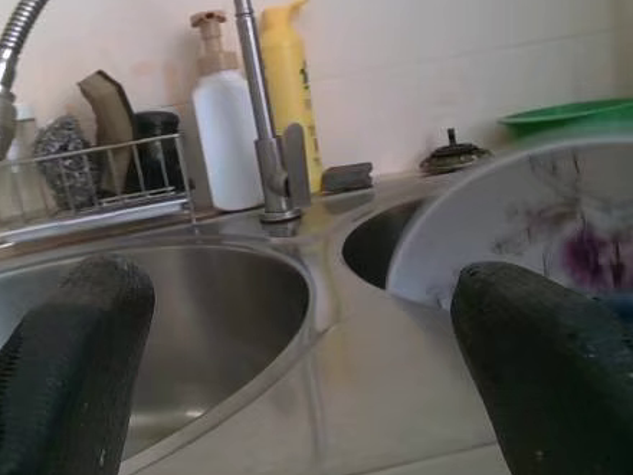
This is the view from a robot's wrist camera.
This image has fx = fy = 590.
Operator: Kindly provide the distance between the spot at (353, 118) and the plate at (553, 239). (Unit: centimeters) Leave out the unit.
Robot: 37.6
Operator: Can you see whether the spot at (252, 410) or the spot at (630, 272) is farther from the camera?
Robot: spot at (630, 272)
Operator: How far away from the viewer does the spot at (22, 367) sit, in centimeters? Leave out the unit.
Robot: 6.4
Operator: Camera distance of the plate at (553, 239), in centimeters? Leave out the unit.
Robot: 27.8
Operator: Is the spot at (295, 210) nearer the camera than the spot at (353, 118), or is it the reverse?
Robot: spot at (295, 210)
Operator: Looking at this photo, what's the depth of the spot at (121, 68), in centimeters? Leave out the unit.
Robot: 56.8
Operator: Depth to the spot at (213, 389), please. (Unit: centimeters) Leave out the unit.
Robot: 47.5
